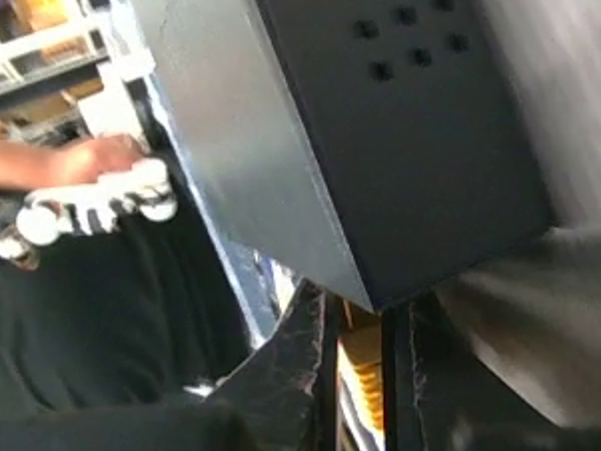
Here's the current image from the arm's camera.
* **far object point (16, 242) vs point (66, 66):** Point (66, 66).
* **camera range to point (270, 62):** 9.0 centimeters.
* **point (380, 306) camera depth:** 9.1 centimeters.
* **depth of point (194, 374):** 102.4 centimeters.
